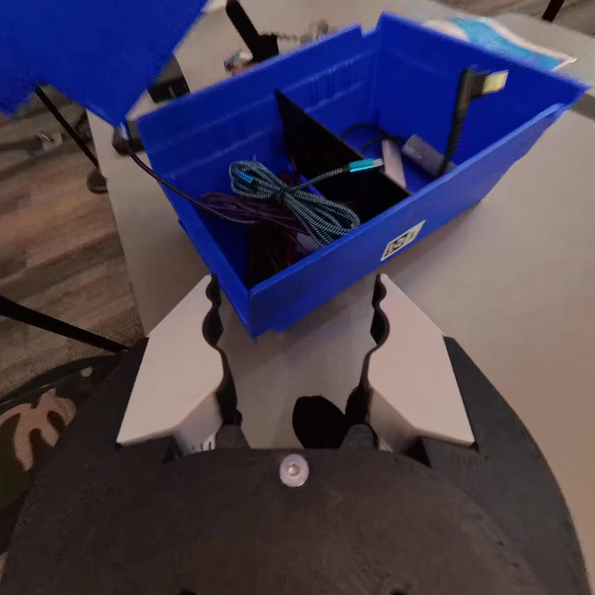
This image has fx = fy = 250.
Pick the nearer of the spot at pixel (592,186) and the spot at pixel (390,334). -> the spot at pixel (390,334)
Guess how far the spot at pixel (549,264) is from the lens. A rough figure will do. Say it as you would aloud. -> twenty-three centimetres
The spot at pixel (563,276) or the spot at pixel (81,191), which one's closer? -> the spot at pixel (563,276)
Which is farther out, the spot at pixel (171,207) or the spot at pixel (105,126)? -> the spot at pixel (105,126)
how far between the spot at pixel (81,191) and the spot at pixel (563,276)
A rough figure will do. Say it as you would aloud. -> two hundred five centimetres
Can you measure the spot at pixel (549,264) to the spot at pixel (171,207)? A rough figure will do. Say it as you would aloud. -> forty-one centimetres
